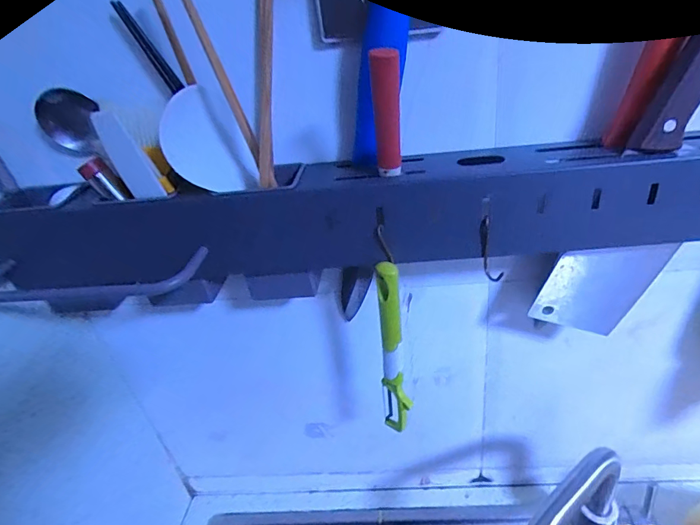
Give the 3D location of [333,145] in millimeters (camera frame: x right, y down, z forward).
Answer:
(-12, -92, 339)

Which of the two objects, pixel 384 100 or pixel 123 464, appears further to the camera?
pixel 123 464

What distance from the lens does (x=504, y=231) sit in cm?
30.6

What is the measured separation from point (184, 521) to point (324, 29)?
63.7 centimetres

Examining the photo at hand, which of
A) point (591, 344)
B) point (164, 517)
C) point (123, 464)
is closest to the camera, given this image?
point (591, 344)

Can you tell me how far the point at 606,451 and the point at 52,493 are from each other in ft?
1.71

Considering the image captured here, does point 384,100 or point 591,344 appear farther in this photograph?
point 591,344

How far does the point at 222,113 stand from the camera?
1.042ft

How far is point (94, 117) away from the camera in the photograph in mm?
280

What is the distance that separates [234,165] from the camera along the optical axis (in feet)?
1.08

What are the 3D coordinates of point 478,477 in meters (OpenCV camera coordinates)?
(0.175, 0.290, 0.571)

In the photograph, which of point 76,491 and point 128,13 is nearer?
point 128,13

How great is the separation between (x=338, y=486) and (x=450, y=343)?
299mm

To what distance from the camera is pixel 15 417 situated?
1.288 feet

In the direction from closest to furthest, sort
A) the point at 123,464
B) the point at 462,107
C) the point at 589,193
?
the point at 589,193 < the point at 462,107 < the point at 123,464

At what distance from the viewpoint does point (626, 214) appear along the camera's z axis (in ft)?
0.96

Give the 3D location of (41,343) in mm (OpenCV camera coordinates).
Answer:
(-270, 72, 405)

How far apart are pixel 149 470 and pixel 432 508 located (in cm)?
36.0

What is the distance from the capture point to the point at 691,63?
0.799ft

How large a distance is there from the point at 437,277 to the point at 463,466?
30.7 centimetres

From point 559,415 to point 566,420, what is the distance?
13 millimetres

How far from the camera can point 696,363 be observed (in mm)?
424

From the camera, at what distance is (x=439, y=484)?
0.58 metres
